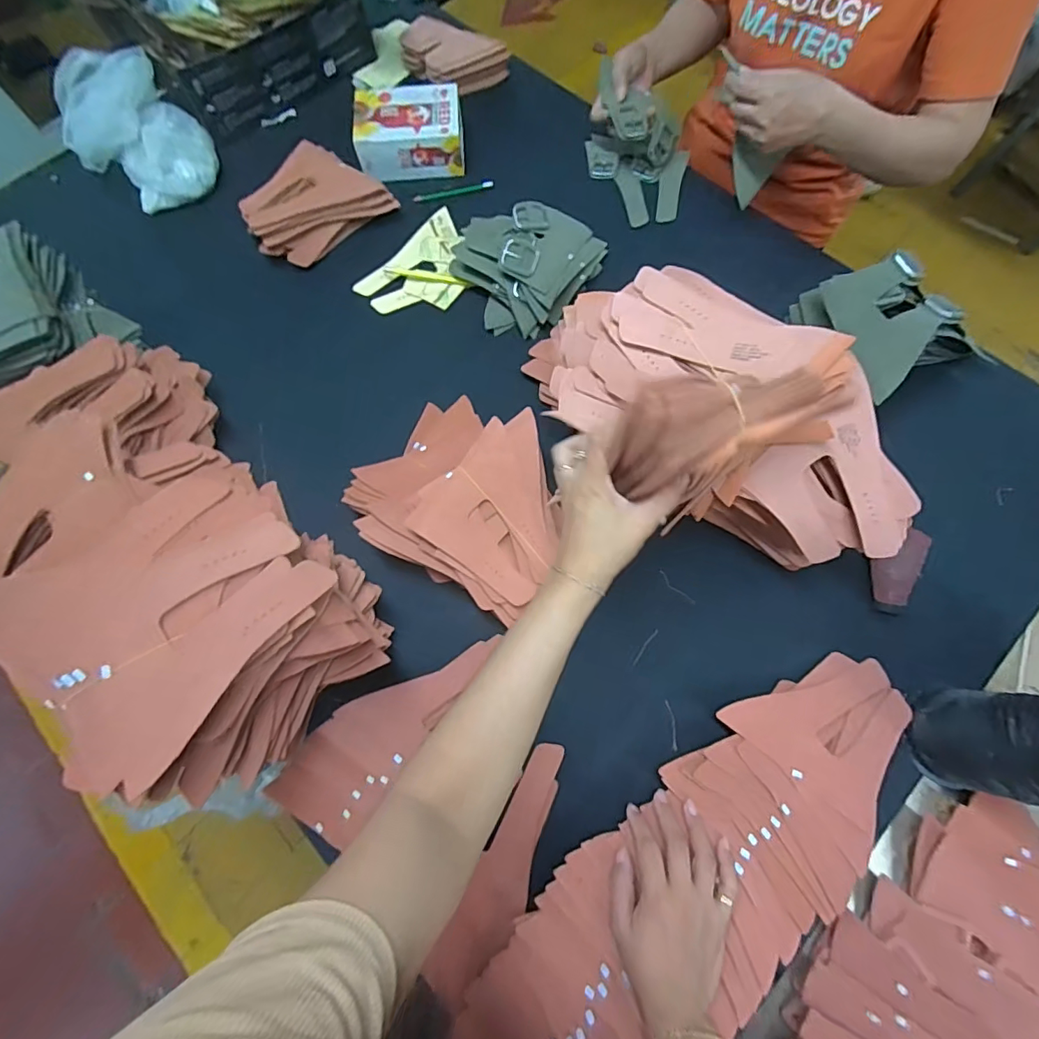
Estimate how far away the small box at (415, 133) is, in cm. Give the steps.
Opposite edges: (352, 133), (463, 133)
Physical size ~ 17.2 cm
Apparent size = 463 - 352 = 111 px
Focal length ~ 500 px
Distance from the camera = focal length * physical size / apparent size = 500 * 17.2 / 111 = 77.5 cm
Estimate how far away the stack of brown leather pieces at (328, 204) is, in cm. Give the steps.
Opposite edges: (266, 255), (354, 167)
Physical size ~ 18.7 cm
Apparent size = sqrt((354 - 266)**2 + (255 - 167)**2) = 124 px
Distance from the camera = focal length * physical size / apparent size = 500 * 18.7 / 124 = 75.4 cm
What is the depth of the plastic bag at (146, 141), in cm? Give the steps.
Opposite edges: (70, 49), (192, 203)
Physical size ~ 29.6 cm
Apparent size = sqrt((192 - 70)**2 + (203 - 49)**2) = 196 px
Distance from the camera = focal length * physical size / apparent size = 500 * 29.6 / 196 = 75.5 cm
